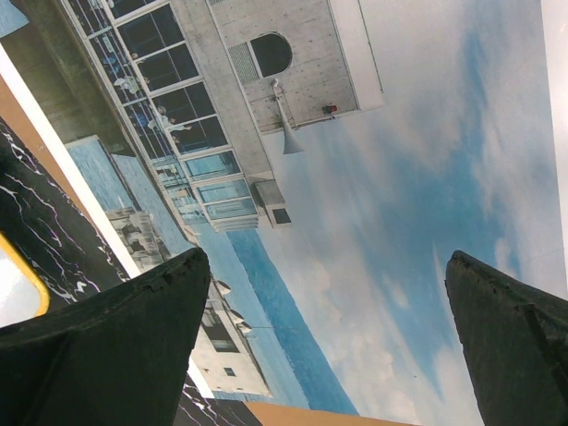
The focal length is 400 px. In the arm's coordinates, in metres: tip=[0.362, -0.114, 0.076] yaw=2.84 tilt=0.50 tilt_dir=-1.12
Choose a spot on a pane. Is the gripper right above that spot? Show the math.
Pane: pixel (223, 190)
Spot straight below the gripper: (365, 194)
Offset right in the image ≈ -0.082 m
Offset up in the image ≈ -0.013 m
Image right, in the arm's axes = (cos(yaw), sin(yaw)) = (cos(2.84), sin(2.84)) = (-0.955, 0.297)
Image up, in the arm's axes = (-sin(yaw), cos(yaw)) = (-0.297, -0.955)
Move = offset right × image right + offset up × image up = -0.082 × (-0.955, 0.297) + (-0.013) × (-0.297, -0.955) = (0.082, -0.012) m
Target = tip + move = (0.362, -0.114) + (0.082, -0.012) = (0.444, -0.126) m
Distance to move = √(0.082² + (-0.012)²) = 0.083 m
Lined up (within 0.02 m)? 0.083 ≥ 0.02, so no
